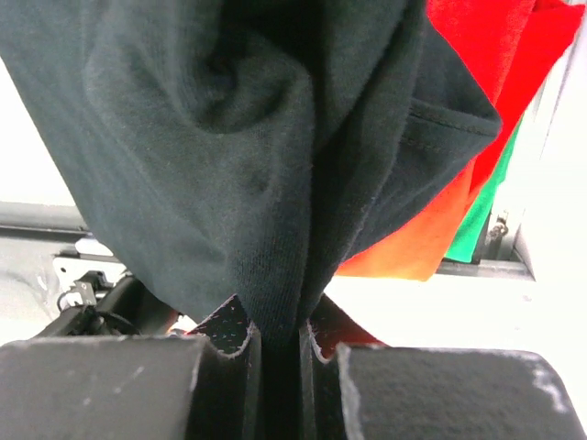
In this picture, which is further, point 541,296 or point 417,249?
point 541,296

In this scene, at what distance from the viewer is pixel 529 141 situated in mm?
247

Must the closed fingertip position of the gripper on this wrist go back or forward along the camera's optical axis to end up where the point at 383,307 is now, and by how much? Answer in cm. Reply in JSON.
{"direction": "forward", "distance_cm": 15.0}

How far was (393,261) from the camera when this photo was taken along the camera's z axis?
0.245 meters

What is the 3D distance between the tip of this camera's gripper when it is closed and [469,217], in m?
0.153

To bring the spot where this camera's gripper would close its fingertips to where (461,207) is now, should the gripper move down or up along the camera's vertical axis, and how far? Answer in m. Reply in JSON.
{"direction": "up", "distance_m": 0.029}

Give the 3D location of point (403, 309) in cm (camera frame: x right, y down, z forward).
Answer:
(9.1, 7.1, 29.7)

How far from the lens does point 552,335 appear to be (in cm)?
27.4

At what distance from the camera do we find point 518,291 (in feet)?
0.883

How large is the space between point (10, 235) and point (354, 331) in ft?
1.293

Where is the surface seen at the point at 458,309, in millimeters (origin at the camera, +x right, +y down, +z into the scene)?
(132, 69, 287)

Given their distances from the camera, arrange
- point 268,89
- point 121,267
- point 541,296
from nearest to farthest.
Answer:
1. point 268,89
2. point 541,296
3. point 121,267

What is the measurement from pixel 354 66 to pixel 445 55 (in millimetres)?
67

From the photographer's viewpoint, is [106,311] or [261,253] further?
[106,311]

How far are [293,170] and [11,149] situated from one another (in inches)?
12.99

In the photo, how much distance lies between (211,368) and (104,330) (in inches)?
9.44

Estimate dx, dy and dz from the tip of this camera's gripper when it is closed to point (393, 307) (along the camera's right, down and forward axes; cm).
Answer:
(8.6, 5.0, 14.8)

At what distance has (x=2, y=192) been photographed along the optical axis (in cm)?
32.6

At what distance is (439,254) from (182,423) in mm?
234

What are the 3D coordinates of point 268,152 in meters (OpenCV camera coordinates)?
(-0.005, -0.015, 0.079)

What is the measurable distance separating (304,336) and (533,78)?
0.615ft

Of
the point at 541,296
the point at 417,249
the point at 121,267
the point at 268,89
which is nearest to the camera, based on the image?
the point at 268,89

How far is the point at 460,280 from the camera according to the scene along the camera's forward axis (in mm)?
277

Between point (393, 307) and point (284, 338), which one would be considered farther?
point (393, 307)

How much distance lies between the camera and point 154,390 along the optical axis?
0.031 m

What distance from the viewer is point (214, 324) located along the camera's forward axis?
8.5 centimetres

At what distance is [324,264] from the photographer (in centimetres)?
8.8
